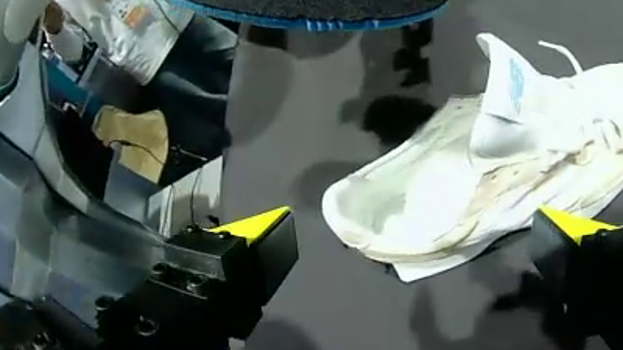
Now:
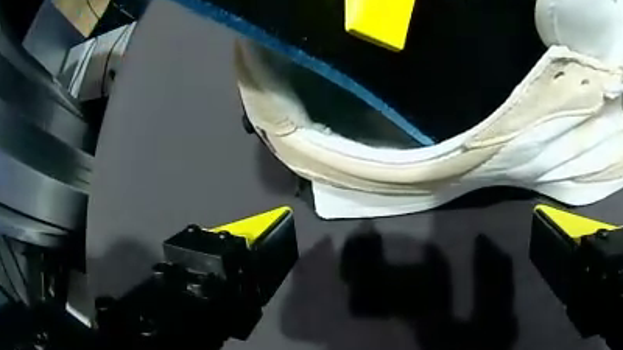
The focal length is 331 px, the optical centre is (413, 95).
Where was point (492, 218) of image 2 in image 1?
[519, 250]
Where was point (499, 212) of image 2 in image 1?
[522, 245]
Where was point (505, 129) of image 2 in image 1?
[475, 211]
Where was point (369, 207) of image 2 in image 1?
[432, 268]
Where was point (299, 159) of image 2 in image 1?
[378, 254]
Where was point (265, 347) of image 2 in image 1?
out of view
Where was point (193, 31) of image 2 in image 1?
[275, 179]
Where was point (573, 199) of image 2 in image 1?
hidden
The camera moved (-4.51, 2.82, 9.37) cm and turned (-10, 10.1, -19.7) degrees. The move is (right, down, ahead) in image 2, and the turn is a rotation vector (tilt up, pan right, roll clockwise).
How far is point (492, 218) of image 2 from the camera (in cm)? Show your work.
Match in image 1: (519, 250)
Lens distortion: too large to triangulate
Depth ≈ 18.2 cm
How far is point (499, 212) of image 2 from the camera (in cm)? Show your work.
Match in image 1: (522, 245)
Lens distortion: too large to triangulate
Depth ≈ 18.4 cm
